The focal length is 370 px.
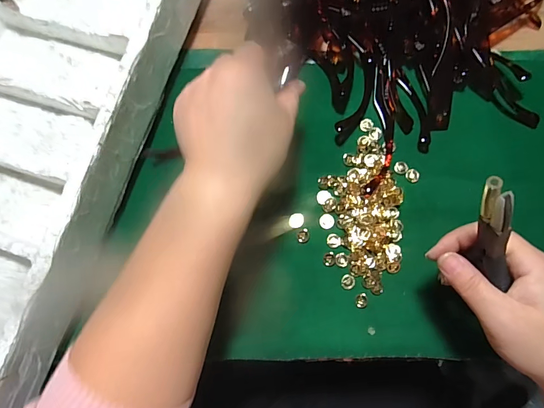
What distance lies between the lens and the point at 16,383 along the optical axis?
28.0 cm

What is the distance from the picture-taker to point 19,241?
0.313 m

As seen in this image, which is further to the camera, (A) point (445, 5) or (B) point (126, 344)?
(A) point (445, 5)

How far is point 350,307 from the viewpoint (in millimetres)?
306

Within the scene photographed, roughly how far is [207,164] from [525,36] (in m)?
0.345

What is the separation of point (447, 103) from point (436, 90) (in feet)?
0.053

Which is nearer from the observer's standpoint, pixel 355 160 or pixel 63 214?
pixel 63 214

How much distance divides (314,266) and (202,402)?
22.3 cm

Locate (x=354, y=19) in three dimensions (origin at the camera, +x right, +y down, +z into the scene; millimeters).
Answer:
(79, -168, 351)

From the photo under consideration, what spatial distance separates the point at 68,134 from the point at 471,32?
1.252ft

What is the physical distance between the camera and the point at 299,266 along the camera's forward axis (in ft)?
1.053

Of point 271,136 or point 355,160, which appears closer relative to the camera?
point 271,136

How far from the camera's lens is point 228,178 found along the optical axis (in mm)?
227

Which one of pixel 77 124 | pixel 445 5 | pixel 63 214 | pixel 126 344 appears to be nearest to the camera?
pixel 126 344

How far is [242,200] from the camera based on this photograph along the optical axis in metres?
0.229

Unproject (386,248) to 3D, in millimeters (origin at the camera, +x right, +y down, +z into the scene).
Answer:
(102, 41, 314)

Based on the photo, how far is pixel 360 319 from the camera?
302mm

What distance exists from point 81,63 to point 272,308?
29.7 cm

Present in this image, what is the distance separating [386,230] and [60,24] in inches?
13.79

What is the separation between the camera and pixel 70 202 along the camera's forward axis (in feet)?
0.964

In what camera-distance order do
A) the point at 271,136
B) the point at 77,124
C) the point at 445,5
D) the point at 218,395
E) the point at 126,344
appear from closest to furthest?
the point at 126,344
the point at 271,136
the point at 445,5
the point at 77,124
the point at 218,395

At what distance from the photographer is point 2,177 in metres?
0.361

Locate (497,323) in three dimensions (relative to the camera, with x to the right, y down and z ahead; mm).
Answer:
(139, 74, 208)
